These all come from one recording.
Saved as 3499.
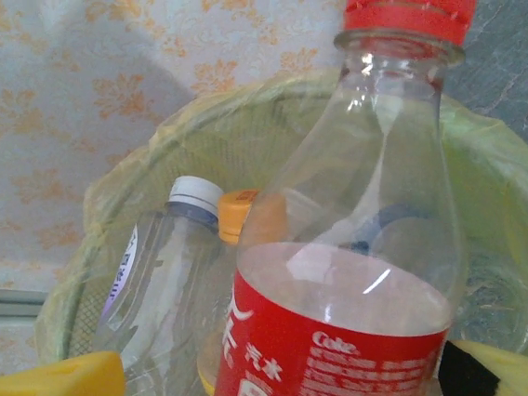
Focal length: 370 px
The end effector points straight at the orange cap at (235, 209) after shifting 2 centimeters left and 1 centimeter up.
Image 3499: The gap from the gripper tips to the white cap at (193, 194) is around 13 centimeters.
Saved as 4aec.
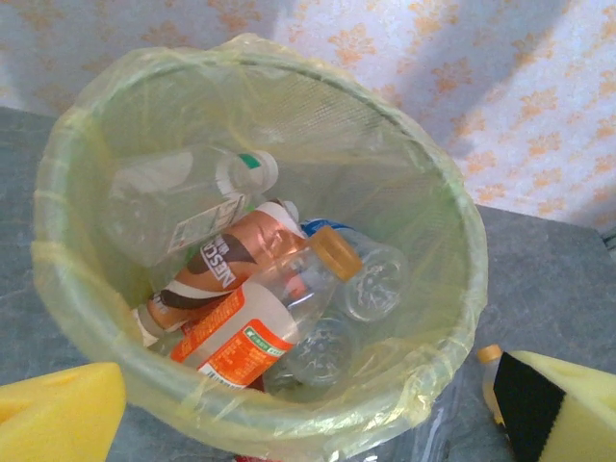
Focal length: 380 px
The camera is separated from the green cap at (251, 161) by 33 centimeters.
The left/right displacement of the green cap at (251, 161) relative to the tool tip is 5 centimeters left.
